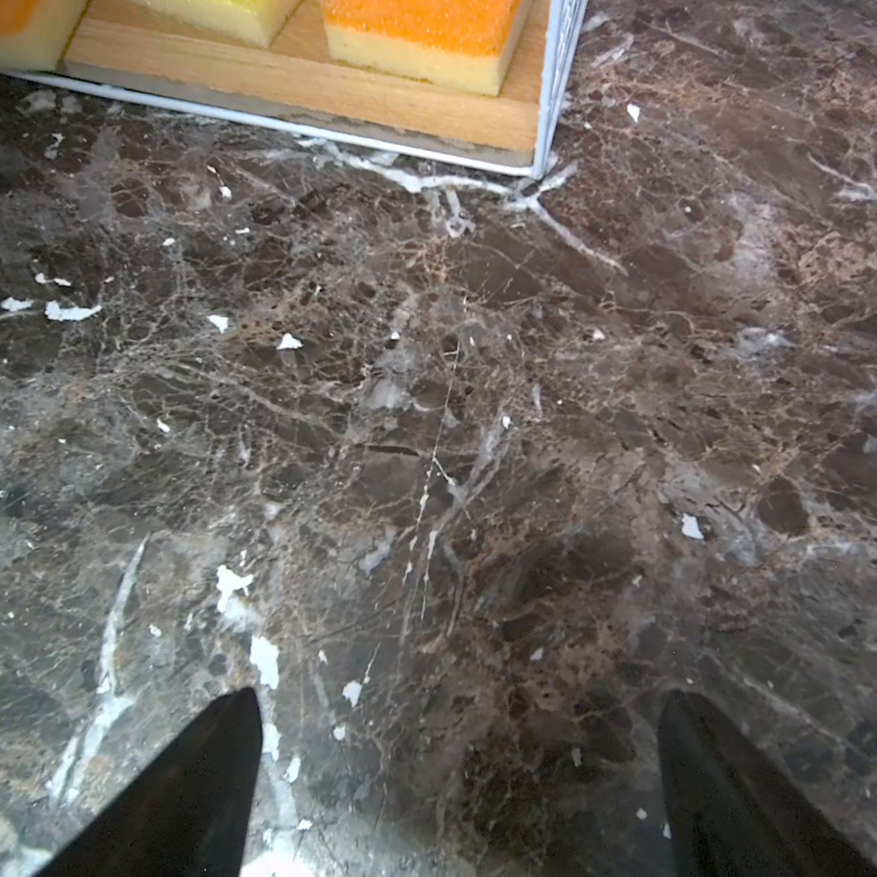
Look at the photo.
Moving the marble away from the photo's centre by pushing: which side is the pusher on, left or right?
right
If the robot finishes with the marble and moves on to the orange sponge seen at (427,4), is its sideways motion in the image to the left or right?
right
